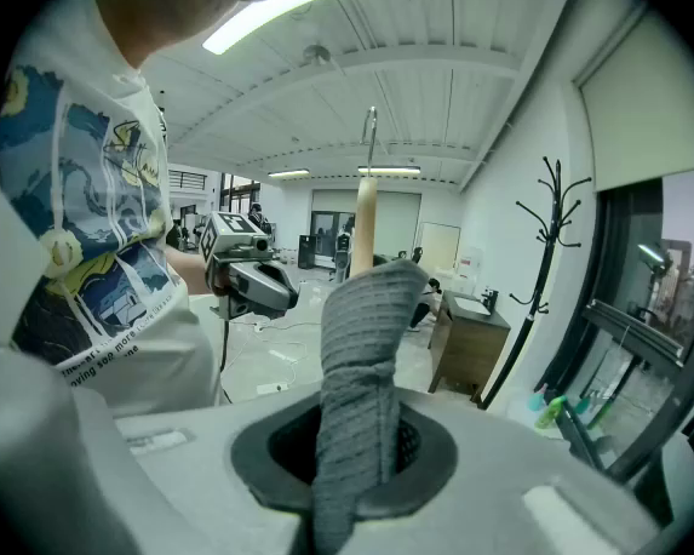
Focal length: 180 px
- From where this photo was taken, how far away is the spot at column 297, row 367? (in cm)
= 151.8
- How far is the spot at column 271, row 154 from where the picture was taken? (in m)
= 3.634
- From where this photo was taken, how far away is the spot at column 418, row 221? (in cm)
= 437.6
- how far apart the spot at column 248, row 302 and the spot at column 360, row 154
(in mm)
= 3686
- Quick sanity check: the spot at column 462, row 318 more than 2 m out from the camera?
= Nope.
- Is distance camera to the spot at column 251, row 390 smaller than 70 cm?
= Nope.
